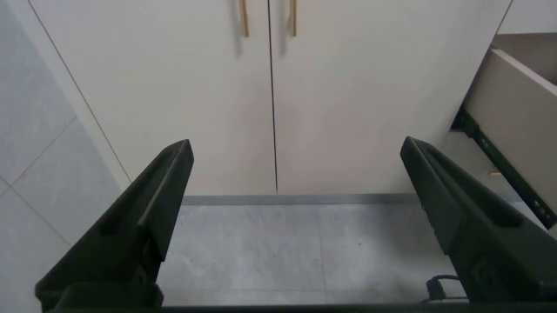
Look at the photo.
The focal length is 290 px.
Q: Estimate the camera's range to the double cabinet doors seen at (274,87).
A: 54.8cm from the camera.
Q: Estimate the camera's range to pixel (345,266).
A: 76.1cm from the camera.
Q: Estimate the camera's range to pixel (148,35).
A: 48.0cm from the camera.
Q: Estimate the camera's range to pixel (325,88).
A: 54.9cm from the camera.
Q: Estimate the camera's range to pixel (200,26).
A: 46.8cm from the camera.
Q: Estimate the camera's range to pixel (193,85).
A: 54.7cm from the camera.
